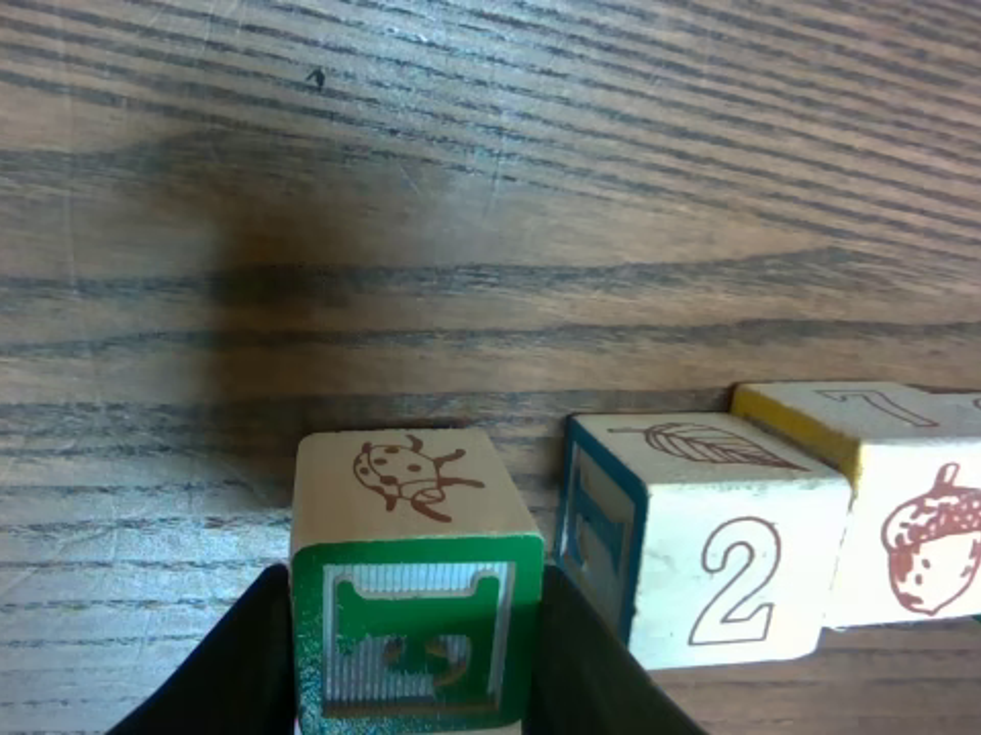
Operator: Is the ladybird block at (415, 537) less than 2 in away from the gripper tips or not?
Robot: yes
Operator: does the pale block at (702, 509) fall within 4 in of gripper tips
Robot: yes
